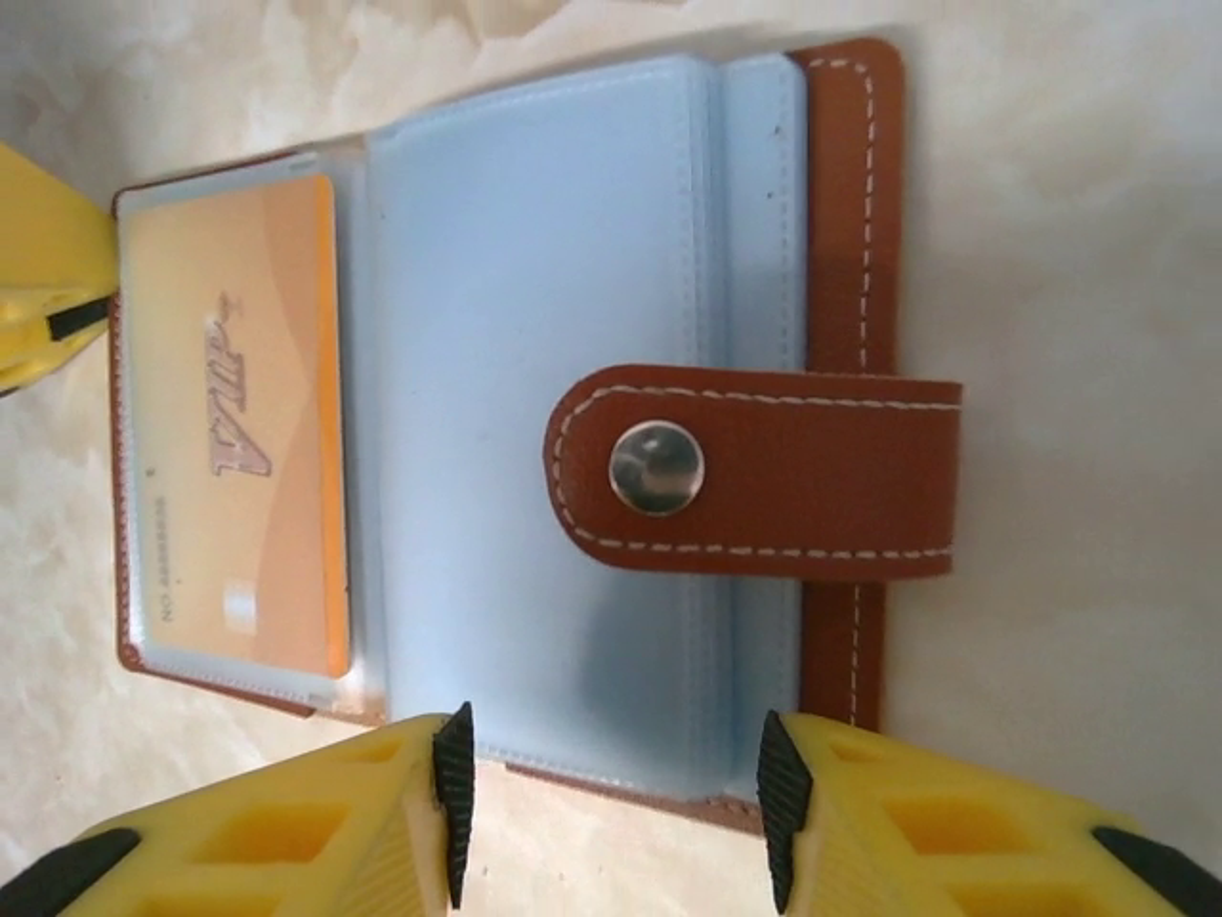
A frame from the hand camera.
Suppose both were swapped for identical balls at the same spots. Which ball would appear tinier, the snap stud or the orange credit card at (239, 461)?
the orange credit card
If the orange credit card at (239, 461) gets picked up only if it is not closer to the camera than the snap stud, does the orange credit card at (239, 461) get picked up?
yes
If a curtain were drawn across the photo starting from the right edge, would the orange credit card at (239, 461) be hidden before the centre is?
no
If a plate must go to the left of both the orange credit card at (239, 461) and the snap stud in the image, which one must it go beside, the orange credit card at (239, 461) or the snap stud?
the orange credit card
